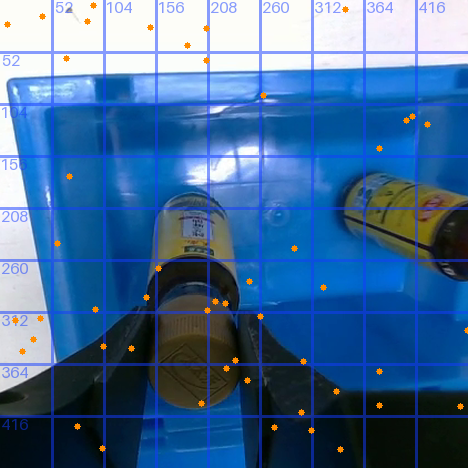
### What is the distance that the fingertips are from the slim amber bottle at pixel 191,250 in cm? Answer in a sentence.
From the end effector fingertips to the slim amber bottle at pixel 191,250 it is 3.1 centimeters.

